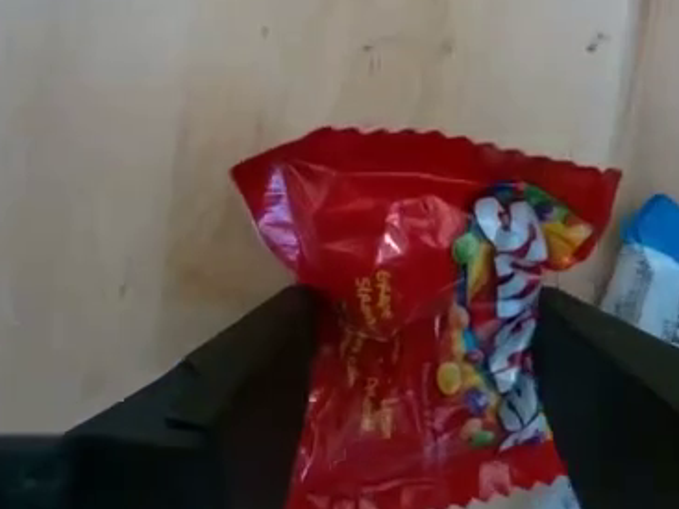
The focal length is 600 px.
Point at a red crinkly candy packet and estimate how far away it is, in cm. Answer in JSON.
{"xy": [417, 221], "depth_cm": 9.1}
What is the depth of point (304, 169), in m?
0.090
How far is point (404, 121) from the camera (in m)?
0.109
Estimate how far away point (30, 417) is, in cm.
9.3
